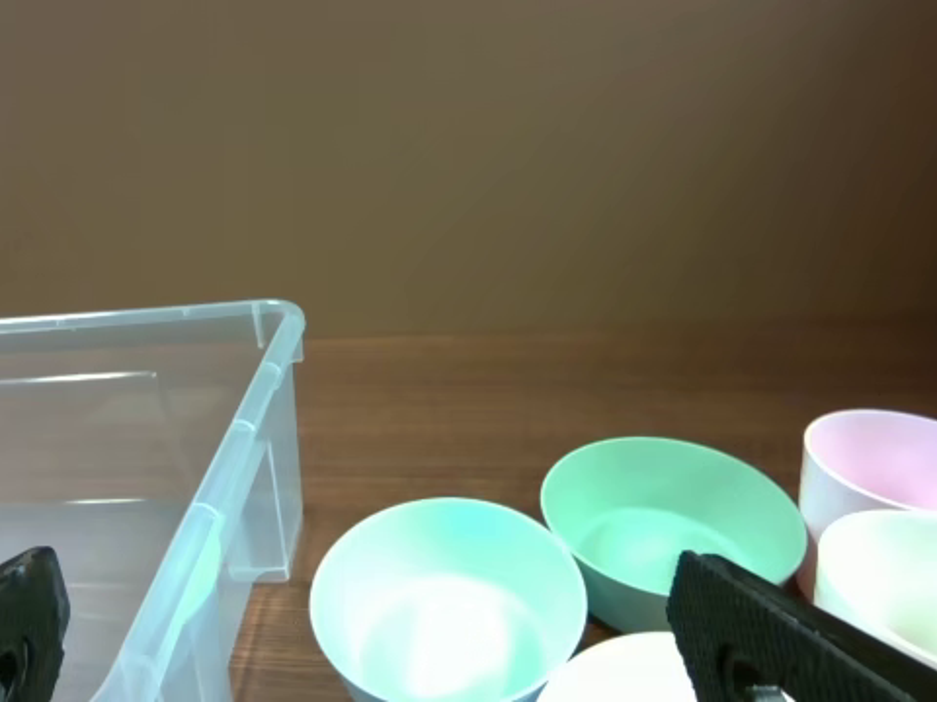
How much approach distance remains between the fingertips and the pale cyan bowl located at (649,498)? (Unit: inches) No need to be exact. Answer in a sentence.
The axial distance from the jaws to the pale cyan bowl located at (649,498) is 9 in.
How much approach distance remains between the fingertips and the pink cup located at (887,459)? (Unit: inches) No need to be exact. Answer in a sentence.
The axial distance from the jaws to the pink cup located at (887,459) is 7 in.
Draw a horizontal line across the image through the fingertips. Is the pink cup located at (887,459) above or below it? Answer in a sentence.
The pink cup located at (887,459) appears above the fingertips in the image.
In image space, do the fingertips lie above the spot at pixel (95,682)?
Yes.
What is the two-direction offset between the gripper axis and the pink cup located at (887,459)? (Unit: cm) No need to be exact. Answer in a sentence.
Aligning the claw with the pink cup located at (887,459) in the gripper's own frame takes 24 cm to the right and 10 cm down.
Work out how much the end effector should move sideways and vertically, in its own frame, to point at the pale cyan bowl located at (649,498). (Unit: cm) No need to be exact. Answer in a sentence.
To line the gripper up with the pale cyan bowl located at (649,498) in its own frame, it should move 15 cm to the right and 16 cm down.
